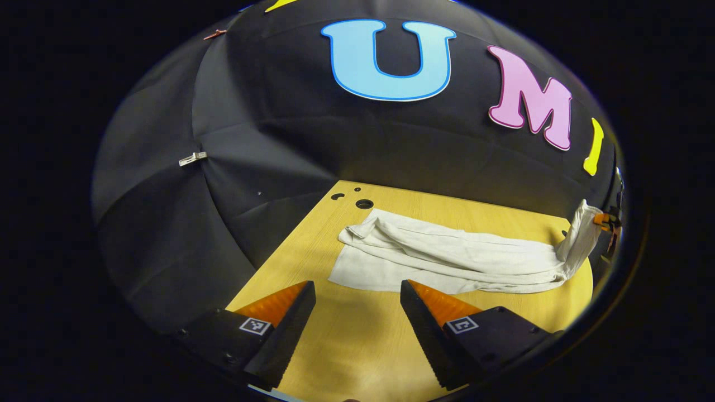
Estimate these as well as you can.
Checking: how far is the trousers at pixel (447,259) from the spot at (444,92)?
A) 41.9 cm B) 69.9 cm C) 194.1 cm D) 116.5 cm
A
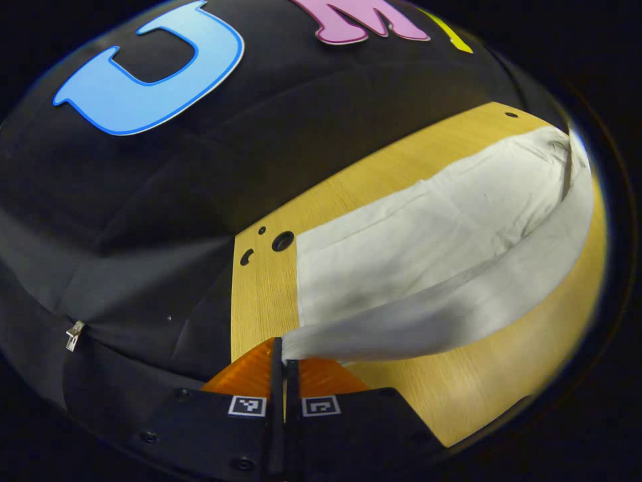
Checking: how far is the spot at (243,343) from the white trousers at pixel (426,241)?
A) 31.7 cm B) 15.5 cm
A
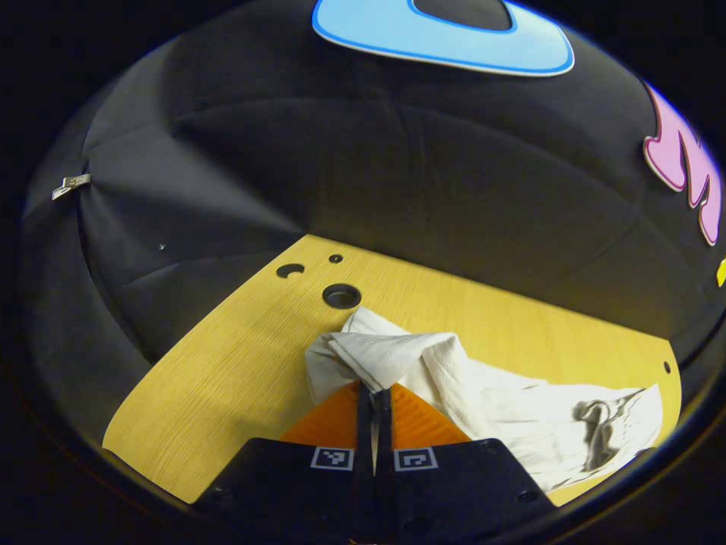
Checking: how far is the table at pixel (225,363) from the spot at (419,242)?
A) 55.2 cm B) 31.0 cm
B
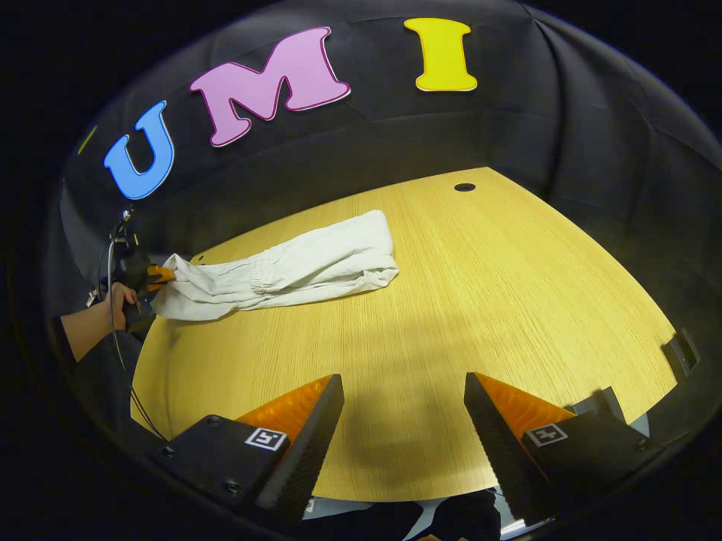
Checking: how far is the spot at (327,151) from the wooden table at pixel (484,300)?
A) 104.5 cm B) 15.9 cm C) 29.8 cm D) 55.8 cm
D
